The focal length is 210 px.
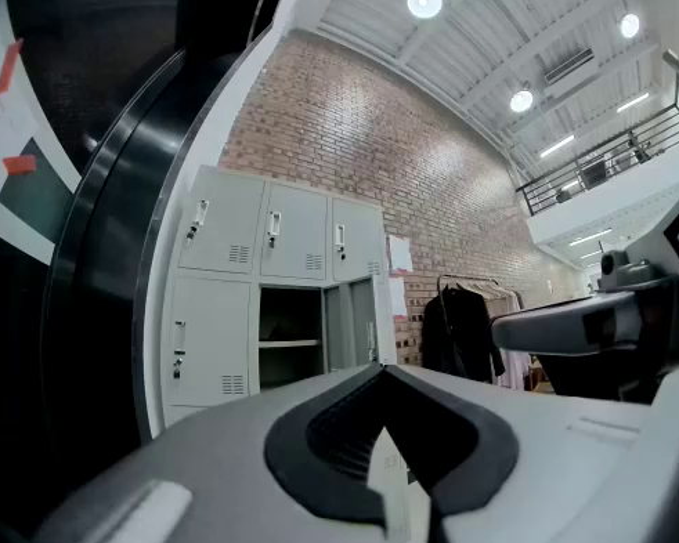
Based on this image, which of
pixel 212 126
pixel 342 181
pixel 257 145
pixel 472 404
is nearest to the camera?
pixel 472 404

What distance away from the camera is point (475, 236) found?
7.884 ft

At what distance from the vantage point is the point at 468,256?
2.21m

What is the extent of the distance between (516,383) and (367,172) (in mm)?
2498

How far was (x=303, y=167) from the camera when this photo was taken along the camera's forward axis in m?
1.53

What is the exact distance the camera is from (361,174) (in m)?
1.79

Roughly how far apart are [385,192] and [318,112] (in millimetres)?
1069

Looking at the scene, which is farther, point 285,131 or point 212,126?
point 285,131

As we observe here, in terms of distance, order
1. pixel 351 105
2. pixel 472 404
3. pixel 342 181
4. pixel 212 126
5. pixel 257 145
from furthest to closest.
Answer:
pixel 351 105 > pixel 342 181 > pixel 257 145 > pixel 212 126 > pixel 472 404

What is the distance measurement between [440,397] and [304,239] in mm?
858

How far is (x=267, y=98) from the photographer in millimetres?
1542

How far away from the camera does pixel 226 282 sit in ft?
2.35

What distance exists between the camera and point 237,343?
675mm

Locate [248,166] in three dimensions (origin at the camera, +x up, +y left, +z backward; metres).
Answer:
(0.714, 0.652, -1.326)

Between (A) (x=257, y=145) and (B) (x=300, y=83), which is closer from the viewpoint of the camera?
(A) (x=257, y=145)

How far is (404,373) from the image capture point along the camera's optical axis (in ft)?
0.33

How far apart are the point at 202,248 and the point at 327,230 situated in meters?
0.51

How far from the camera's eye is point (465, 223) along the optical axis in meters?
2.38

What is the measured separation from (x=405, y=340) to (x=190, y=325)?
1.39 meters

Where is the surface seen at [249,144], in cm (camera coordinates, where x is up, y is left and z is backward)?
(92.3, 69.4, -136.8)

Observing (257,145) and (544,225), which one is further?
(544,225)

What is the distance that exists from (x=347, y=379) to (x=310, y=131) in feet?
6.72

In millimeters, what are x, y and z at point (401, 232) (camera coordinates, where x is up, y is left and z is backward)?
(354, -561, -1809)
